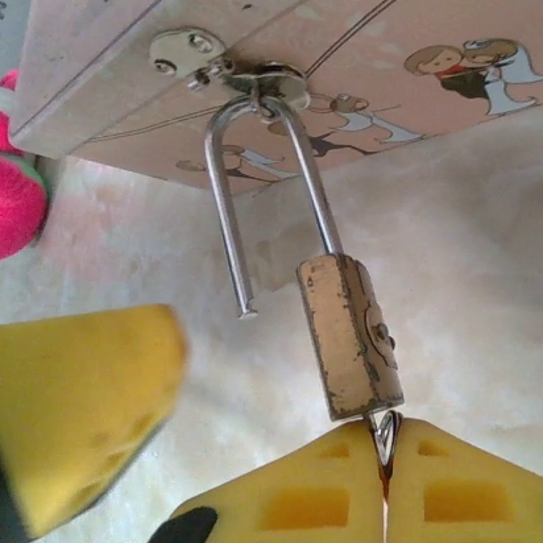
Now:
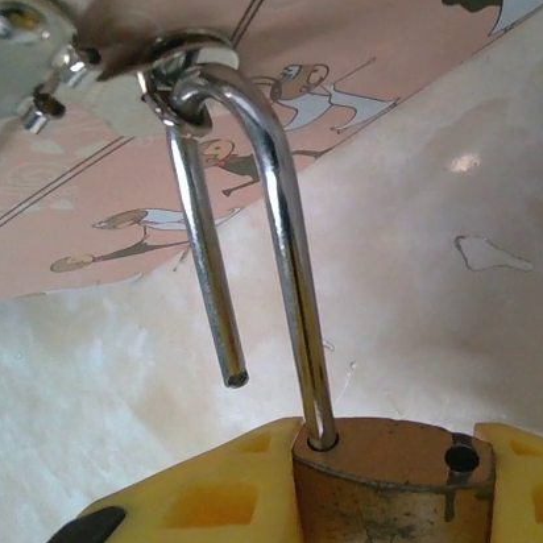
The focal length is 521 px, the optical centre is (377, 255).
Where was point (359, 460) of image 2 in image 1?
on the gripper
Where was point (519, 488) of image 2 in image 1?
on the gripper
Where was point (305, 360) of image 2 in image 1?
moved
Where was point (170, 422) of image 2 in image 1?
out of view
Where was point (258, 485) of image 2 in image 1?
on the gripper
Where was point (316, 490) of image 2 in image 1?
on the gripper
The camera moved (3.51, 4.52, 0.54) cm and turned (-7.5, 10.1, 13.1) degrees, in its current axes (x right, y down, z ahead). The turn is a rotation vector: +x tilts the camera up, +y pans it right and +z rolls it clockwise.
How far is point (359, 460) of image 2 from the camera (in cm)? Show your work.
Same point in image 1: it moves with the camera, so can't triangulate
Depth ≈ 7.6 cm
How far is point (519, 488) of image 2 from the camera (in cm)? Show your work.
Same point in image 1: it moves with the camera, so can't triangulate
Depth ≈ 6.8 cm
